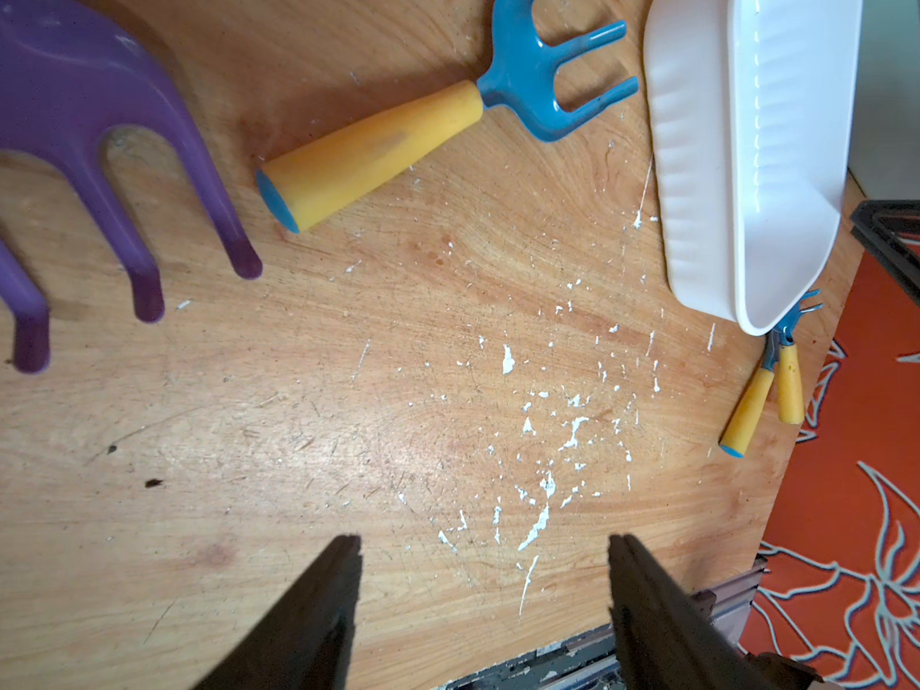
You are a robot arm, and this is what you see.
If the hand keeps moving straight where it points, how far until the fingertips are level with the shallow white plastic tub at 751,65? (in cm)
31.3 cm
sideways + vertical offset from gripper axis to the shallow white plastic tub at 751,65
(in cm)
Right by 22.3 cm and up by 12.9 cm
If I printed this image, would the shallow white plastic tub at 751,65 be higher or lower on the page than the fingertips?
Higher
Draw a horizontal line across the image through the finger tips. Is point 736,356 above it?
Yes
